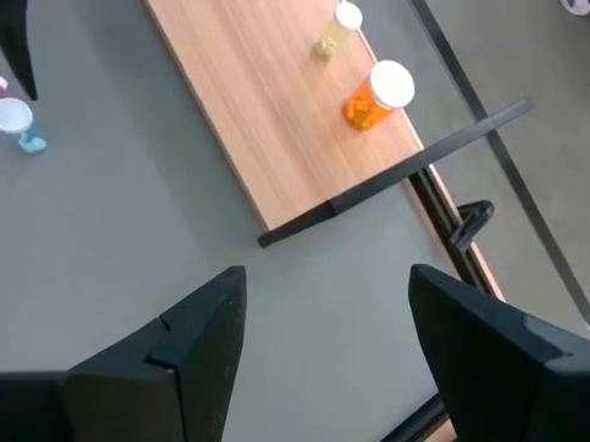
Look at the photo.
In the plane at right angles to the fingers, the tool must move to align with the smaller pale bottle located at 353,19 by 3.7 cm right and 9.8 cm up.
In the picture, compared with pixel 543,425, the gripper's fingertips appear higher.
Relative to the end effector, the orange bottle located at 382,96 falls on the right.
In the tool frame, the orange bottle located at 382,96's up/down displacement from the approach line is 3.3 cm up.
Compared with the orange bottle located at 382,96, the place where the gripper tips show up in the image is lower.
